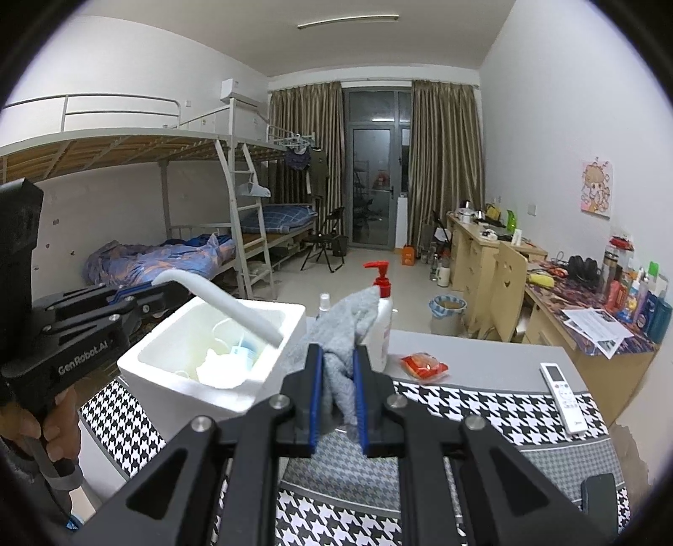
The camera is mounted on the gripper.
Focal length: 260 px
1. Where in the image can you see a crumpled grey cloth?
(x=345, y=328)
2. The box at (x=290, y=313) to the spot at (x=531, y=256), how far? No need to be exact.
Roughly 1.8 metres.
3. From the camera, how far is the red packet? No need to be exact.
Roughly 0.4 metres.
